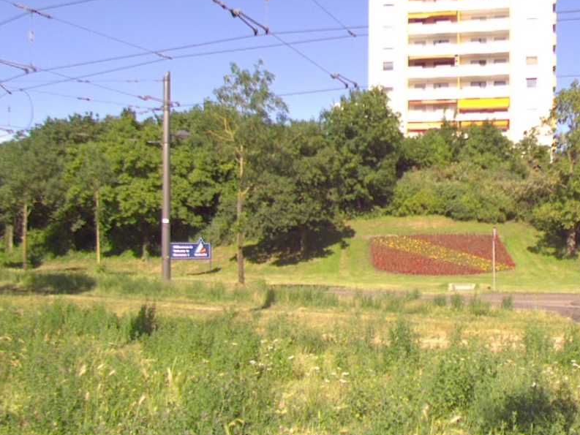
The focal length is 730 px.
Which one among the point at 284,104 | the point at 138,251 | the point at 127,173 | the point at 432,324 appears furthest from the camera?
the point at 138,251

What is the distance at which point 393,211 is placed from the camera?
53.8 metres

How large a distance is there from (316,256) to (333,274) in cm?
428

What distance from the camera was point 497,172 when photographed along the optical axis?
56.8 metres

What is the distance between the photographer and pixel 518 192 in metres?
51.9

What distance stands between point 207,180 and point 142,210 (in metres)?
5.16

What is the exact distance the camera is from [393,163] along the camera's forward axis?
175 ft

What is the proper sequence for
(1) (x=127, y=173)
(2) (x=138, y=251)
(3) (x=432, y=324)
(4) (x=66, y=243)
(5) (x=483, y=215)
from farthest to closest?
(4) (x=66, y=243) > (2) (x=138, y=251) > (1) (x=127, y=173) > (5) (x=483, y=215) > (3) (x=432, y=324)

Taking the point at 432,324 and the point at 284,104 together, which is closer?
the point at 432,324

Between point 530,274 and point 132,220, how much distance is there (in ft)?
97.2

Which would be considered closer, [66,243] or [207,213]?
[207,213]

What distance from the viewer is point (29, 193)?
134 feet

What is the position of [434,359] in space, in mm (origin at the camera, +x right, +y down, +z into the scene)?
(2025, 1941, 10021)

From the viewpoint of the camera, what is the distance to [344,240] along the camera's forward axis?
50.8 metres

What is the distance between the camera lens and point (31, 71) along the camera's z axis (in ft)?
56.5

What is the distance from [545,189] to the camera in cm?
4710

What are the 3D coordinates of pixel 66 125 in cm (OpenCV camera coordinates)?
(-1913, -779, 6806)

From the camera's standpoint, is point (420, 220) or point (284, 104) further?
point (420, 220)

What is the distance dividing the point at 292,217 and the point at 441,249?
34.5 feet

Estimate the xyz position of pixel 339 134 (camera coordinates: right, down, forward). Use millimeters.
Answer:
(3624, -5820, 52496)

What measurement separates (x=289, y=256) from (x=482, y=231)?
1378cm

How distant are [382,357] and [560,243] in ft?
139

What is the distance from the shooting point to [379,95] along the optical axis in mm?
53258
